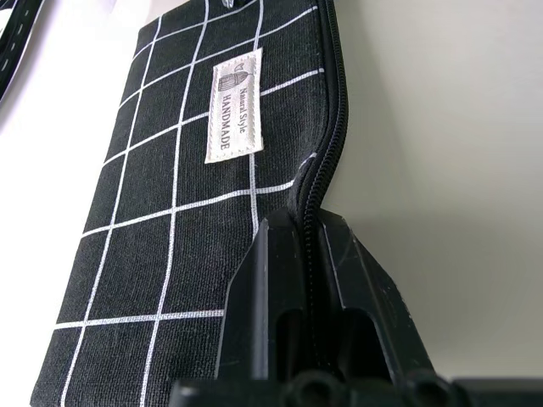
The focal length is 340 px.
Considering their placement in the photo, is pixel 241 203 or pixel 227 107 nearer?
pixel 241 203

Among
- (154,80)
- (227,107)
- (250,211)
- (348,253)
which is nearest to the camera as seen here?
(348,253)

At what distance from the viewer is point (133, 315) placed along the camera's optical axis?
117mm

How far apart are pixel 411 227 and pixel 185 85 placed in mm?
122

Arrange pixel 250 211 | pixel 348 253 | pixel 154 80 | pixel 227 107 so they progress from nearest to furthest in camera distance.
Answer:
pixel 348 253, pixel 250 211, pixel 227 107, pixel 154 80

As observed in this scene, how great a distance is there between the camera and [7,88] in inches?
13.49

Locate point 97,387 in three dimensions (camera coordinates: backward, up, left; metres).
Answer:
(-0.107, -0.060, 0.056)

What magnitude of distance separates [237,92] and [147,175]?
53mm

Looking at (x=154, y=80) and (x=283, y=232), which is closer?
(x=283, y=232)

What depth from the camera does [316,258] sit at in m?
0.075

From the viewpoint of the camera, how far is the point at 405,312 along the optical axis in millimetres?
62

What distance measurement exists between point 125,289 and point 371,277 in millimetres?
96

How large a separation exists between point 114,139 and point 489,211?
166 mm

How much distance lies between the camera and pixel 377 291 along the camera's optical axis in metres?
0.064

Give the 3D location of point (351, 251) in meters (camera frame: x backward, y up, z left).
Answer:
(-0.071, -0.010, -0.017)

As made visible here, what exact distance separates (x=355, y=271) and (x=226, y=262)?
5.0 cm

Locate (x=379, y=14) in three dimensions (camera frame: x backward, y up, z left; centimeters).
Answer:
(-12.6, 7.3, -4.1)

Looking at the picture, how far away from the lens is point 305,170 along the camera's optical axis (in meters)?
0.103

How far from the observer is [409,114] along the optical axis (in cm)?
10.9

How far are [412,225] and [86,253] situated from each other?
0.130 meters

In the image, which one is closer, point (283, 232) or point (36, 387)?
point (283, 232)

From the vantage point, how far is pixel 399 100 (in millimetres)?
111

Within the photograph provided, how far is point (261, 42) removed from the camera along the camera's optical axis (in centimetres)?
14.7
